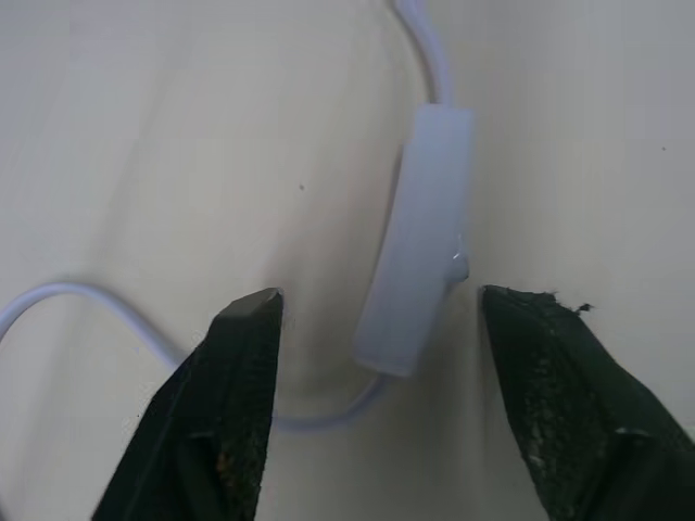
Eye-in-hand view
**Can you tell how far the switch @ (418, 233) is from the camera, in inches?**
around 3.6 inches

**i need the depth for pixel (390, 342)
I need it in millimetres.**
around 89 millimetres

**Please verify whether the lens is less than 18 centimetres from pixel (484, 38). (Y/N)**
Y

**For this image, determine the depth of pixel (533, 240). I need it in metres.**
around 0.102 metres

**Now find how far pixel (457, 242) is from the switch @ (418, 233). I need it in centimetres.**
around 0.9 centimetres

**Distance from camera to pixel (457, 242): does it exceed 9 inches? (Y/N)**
N

